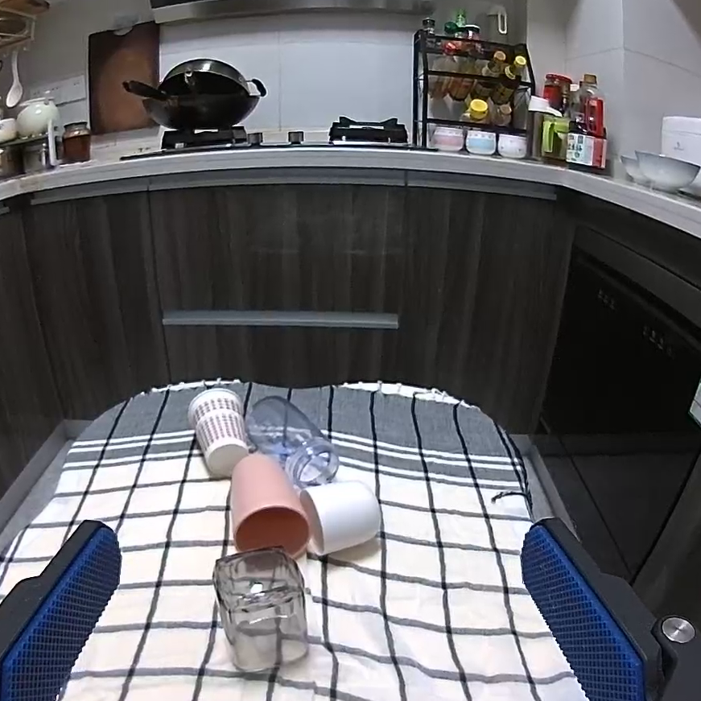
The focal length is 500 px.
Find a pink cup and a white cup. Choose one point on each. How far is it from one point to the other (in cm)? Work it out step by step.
Pink cup: pixel (270, 514), depth ≈ 45.2 cm
White cup: pixel (342, 511), depth ≈ 45.8 cm
Difference across the image ≈ 6.7 cm
Depth difference = 45.8 − 45.2 = 0.6 cm
Distance = √(difference across the image² + depth difference²) = √(6.7² + 0.6²) = 6.7 cm
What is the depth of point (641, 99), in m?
0.911
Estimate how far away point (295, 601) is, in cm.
34.4
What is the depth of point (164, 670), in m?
0.351
